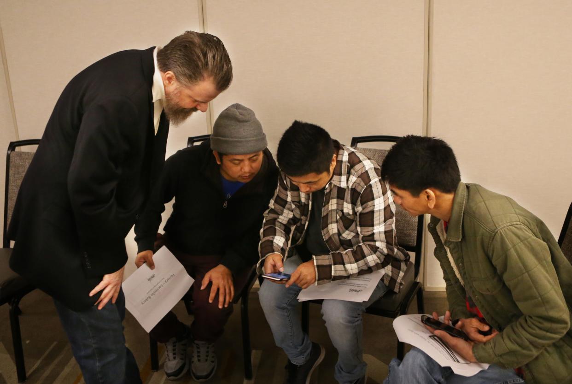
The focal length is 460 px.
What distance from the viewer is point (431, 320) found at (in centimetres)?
144

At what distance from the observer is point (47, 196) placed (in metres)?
1.33

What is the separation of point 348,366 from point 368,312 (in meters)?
0.22

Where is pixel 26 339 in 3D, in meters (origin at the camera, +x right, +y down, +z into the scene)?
(-1.36, 0.77, 2.42)

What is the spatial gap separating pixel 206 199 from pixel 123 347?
70 cm

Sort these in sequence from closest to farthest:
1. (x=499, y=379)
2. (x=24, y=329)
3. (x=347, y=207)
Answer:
(x=499, y=379), (x=347, y=207), (x=24, y=329)

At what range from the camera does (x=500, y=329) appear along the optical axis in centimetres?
133

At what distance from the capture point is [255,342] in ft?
7.58

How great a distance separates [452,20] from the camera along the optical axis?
7.39 feet

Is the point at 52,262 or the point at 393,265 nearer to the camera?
the point at 52,262

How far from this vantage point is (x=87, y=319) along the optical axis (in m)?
1.47

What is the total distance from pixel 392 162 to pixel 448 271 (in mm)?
437

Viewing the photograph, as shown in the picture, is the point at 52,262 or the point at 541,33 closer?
the point at 52,262

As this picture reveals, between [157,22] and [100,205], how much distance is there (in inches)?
61.0

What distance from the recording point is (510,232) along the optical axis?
1.18 metres

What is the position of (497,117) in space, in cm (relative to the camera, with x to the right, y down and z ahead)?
(107, -38, 234)

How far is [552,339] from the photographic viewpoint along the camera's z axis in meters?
1.15

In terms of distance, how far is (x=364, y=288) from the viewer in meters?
1.71

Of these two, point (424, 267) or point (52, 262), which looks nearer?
point (52, 262)

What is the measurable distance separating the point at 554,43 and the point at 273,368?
204 cm

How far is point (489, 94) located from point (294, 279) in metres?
1.42

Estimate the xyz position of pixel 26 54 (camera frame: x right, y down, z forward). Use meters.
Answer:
(-1.49, -0.79, 2.64)

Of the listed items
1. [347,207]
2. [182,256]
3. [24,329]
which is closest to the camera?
[347,207]
